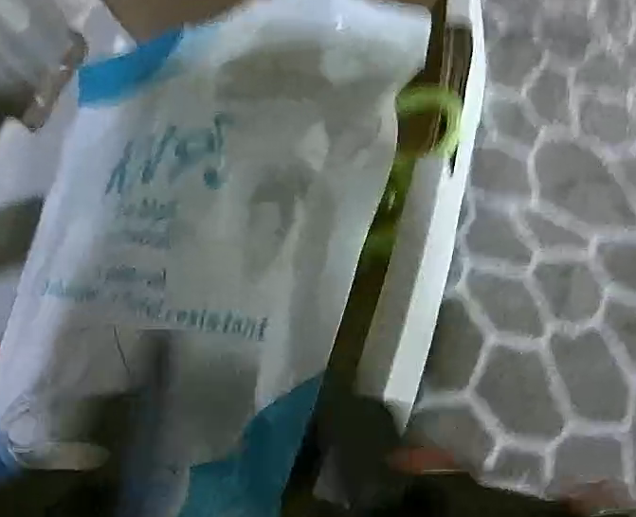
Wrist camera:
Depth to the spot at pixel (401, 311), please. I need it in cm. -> 13.7
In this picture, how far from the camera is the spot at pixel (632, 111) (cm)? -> 20.7
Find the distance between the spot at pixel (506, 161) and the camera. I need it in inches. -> 8.5
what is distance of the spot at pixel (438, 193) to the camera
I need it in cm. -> 14.9
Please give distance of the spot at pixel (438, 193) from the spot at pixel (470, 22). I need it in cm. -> 6.6
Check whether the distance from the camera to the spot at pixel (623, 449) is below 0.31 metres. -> Yes
